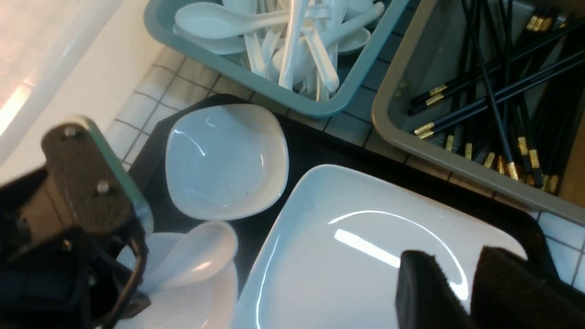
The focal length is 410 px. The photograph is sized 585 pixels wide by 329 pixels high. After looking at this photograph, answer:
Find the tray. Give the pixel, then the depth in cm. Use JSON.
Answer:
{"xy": [310, 142], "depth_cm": 45.1}

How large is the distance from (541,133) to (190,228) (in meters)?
0.38

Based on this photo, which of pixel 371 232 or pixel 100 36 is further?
pixel 100 36

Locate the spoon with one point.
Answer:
[191,253]

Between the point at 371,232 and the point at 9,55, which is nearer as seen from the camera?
the point at 371,232

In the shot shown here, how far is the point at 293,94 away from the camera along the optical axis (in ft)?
1.25

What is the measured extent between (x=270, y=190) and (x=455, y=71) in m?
0.25

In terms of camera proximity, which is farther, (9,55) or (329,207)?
(9,55)

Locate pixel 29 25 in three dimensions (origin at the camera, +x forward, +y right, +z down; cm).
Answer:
(52.1, -34.1, -18.5)

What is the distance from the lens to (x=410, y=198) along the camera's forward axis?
413mm

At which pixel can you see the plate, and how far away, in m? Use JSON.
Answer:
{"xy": [365, 255], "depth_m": 0.409}

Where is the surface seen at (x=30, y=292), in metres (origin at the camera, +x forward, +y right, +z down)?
(0.203, -0.132, 0.059)

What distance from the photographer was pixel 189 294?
40.8 cm

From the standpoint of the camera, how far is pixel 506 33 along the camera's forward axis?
1.522 feet

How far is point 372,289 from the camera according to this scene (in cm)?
39.9

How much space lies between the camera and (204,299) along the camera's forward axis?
0.41 m

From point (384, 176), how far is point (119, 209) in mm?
286

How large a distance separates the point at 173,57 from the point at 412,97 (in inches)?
11.14

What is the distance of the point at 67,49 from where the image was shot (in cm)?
50.4

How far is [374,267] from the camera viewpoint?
1.330 ft
